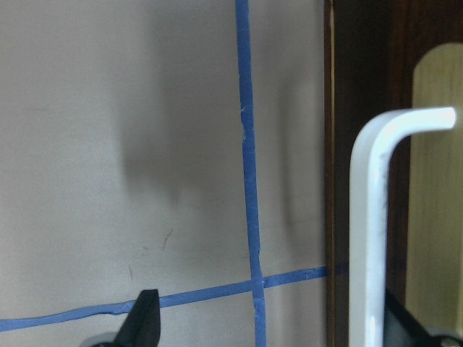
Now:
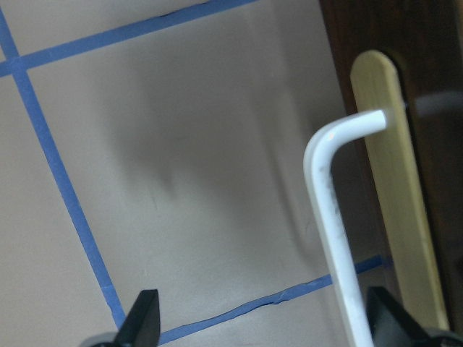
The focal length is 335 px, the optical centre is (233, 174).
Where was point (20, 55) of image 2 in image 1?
out of view
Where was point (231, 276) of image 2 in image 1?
[69, 275]
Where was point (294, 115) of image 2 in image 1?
[177, 117]
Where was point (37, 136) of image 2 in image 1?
out of view
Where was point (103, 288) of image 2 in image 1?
out of view
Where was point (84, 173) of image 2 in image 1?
out of view
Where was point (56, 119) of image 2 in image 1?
out of view
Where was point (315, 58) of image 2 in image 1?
[213, 64]
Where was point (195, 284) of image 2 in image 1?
[25, 275]
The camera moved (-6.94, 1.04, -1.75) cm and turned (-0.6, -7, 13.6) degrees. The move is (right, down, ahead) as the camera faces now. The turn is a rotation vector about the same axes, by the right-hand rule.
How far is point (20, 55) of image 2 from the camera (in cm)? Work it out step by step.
Match in image 1: out of view, so can't triangulate
Depth by eye ≈ 24.1 cm
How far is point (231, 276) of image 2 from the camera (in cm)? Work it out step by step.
Match in image 1: (69, 275)
Lens distortion: small
With the camera's turn undone = (69, 275) rotated by (0.6, 7, -13.6) degrees = (143, 296)
Disparity in x = 143 − 231 = -88 px
Pixels from centre = 143 − 233 = -90 px
Depth = (focal length × move right − pixels from centre × move ahead) / disparity = (335 × (-6.94) − (-90) × (-1.75)) / (-88) = (-2324.9 − 157.5) / (-88) = -2482.4 / (-88) = 28.2 cm
